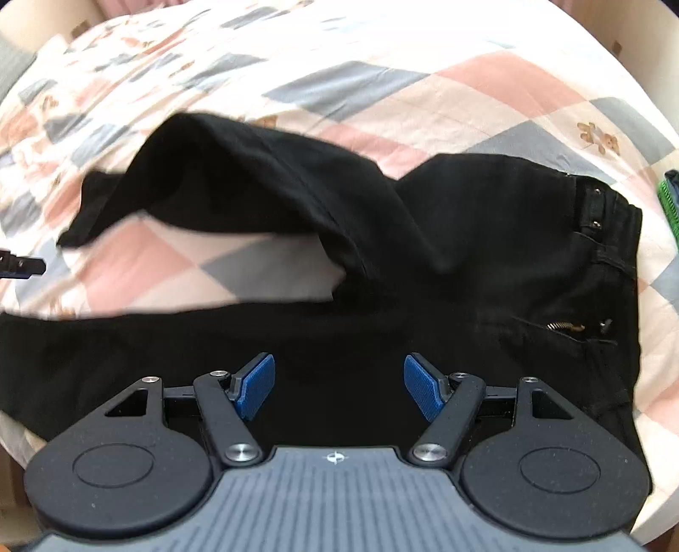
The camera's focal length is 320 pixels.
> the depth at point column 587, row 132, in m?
0.283
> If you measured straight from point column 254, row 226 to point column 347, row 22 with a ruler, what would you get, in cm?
51.1
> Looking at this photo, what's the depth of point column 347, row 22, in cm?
46.0
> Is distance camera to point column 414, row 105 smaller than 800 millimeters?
yes
